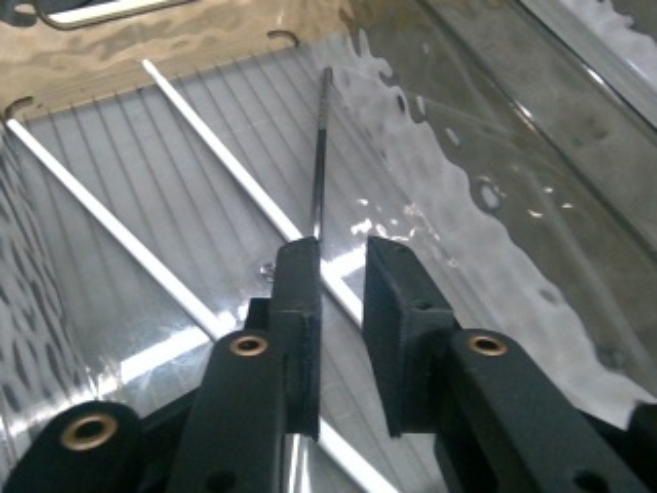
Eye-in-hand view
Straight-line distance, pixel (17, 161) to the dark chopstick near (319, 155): 0.132 meters.
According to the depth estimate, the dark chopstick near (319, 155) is 0.211 meters from the camera.
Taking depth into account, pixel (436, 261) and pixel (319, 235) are 0.052 meters apart.
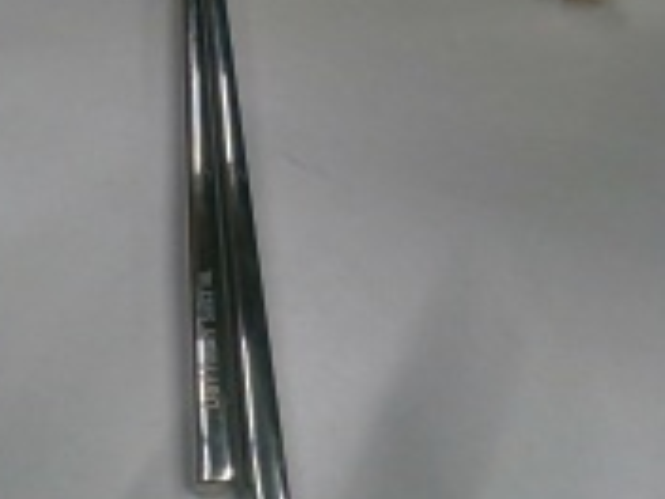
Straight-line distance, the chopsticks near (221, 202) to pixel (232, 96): 0.029 meters.
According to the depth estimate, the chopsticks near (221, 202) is 0.168 meters from the camera.
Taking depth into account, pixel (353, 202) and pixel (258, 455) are 0.066 meters apart.
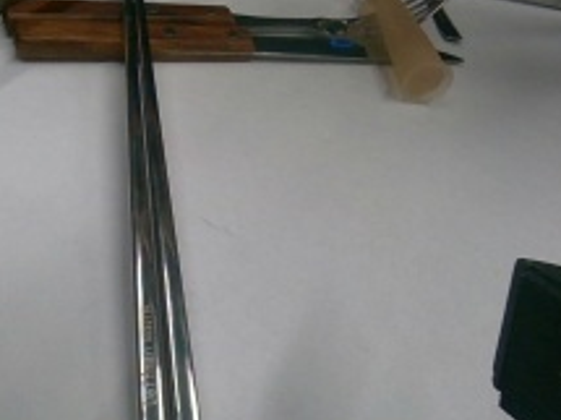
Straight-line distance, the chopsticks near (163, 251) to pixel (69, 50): 0.105 meters.
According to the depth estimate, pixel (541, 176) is 0.247 meters from the camera.
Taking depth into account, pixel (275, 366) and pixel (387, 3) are 0.199 meters apart.
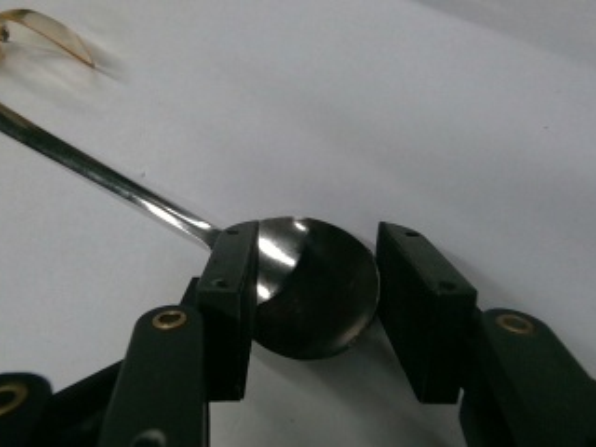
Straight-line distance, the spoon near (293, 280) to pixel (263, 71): 0.085 meters.
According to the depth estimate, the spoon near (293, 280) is 0.092 meters from the camera.
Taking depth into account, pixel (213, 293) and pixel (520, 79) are 0.118 meters apart.
